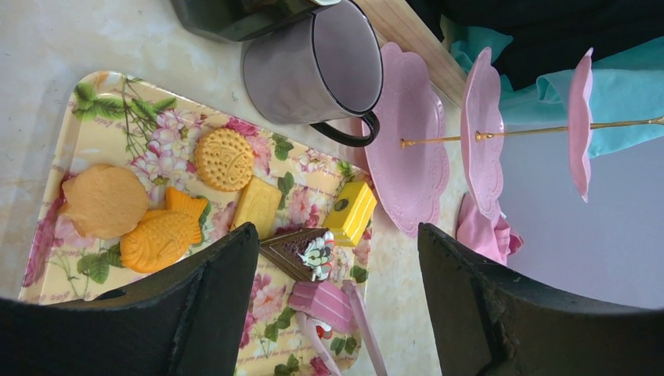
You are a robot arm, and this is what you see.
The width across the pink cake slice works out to 1.3 inches.
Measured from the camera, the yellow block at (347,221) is 13.2 inches away.
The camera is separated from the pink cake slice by 11.7 inches.
